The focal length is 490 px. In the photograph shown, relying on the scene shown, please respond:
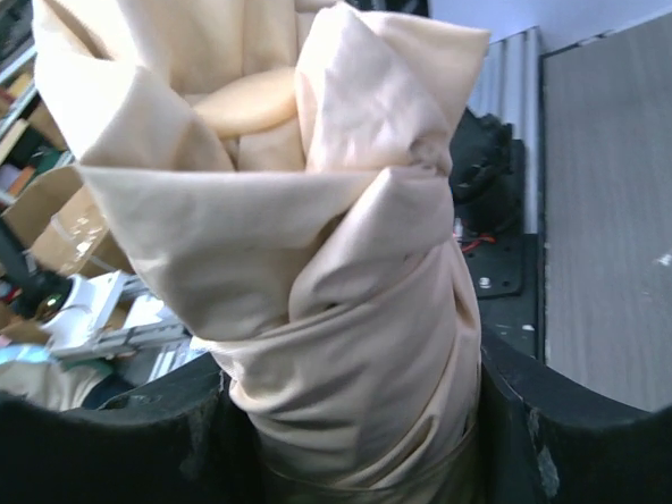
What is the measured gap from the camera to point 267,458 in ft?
0.28

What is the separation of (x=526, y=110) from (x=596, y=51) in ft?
0.35

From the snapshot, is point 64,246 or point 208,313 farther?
point 64,246

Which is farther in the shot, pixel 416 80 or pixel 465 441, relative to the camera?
pixel 465 441

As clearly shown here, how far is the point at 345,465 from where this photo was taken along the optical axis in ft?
0.27

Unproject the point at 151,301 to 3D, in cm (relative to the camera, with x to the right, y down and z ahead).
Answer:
(-32.3, 8.7, 89.7)

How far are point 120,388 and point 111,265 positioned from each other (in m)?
0.29

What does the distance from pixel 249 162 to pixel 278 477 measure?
5.7cm

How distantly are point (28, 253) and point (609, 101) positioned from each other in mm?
938

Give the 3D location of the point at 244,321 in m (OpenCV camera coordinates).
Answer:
(-0.012, 0.010, 0.069)

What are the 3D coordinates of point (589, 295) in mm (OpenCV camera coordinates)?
(222, 38, 409)

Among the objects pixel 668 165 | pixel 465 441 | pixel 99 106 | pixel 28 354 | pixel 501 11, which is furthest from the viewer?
pixel 28 354

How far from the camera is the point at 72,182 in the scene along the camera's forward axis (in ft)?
4.04

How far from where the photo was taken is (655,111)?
1.518 feet

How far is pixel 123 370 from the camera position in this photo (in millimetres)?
974

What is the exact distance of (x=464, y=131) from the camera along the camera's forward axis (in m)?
0.41

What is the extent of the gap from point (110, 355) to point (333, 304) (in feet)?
3.02

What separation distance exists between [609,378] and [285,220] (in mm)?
388

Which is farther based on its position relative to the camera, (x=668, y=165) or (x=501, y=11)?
(x=501, y=11)

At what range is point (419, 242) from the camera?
0.07 m

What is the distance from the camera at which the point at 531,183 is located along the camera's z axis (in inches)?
20.02

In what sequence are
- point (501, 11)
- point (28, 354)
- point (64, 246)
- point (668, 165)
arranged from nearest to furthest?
point (668, 165)
point (501, 11)
point (28, 354)
point (64, 246)

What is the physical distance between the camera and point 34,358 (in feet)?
3.17
